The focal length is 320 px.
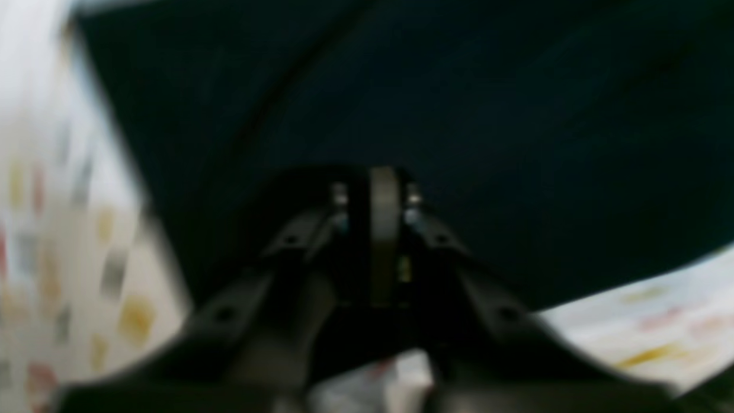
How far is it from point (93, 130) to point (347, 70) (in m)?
0.10

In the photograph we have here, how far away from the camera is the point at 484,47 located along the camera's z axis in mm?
130

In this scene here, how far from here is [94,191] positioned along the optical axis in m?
0.12

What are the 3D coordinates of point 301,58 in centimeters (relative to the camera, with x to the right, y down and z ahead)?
(-2.5, -5.8, 12.7)

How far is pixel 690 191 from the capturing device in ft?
0.46

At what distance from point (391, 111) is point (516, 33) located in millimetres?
60

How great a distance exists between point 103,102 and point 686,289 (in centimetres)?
25.9

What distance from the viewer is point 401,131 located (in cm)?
13.2

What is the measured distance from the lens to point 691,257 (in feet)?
0.46

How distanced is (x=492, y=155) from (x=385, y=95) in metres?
0.05

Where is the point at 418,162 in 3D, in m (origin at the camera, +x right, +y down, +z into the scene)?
(0.022, -0.018, 0.134)

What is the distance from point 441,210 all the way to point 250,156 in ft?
0.27

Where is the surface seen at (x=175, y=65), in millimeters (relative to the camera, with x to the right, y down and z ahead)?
(-73, -54, 123)

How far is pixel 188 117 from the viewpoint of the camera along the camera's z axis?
0.12 m

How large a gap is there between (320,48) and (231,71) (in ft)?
0.12

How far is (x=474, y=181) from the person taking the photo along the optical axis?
136 millimetres

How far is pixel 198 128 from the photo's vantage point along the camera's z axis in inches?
4.94

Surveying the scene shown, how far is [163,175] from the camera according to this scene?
0.413ft
